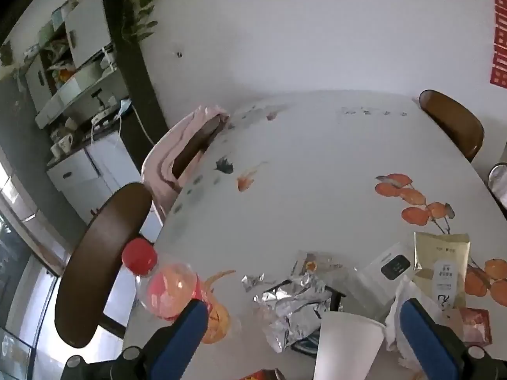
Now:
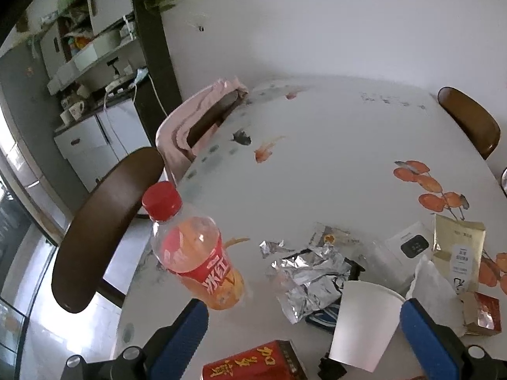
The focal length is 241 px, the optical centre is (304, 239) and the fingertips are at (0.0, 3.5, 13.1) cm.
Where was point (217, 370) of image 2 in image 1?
out of view
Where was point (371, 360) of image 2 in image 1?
out of view
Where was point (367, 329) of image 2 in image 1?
[347, 356]
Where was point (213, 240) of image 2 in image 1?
[192, 285]
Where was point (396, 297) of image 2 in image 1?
[373, 324]
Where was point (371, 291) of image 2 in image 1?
[348, 321]
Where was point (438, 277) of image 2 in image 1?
[421, 296]
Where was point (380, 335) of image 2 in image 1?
[360, 361]
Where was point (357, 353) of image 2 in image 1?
out of view
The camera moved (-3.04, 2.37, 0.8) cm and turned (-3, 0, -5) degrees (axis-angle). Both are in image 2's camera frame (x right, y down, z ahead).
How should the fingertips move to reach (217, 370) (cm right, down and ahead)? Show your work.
Same point in image 1: out of view, so can't triangulate
Depth ~ 21.4 cm
Right of the camera ~ -9.1 cm
Down from the camera ~ 13.7 cm
From the fingertips = (right, down, depth) - fingertips = (-9.1, 13.7, 21.4) - (0.0, 3.5, 13.1) = (-9.1, 10.2, 8.3) cm
Between the fingers? no
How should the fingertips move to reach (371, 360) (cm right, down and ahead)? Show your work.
Same point in image 1: out of view, so can't triangulate
Depth ~ 21.4 cm
Right of the camera ~ 6.7 cm
Down from the camera ~ 12.2 cm
From the fingertips = (right, down, depth) - fingertips = (6.7, 12.2, 21.4) - (0.0, 3.5, 13.1) = (6.7, 8.7, 8.3) cm
Between the fingers? no
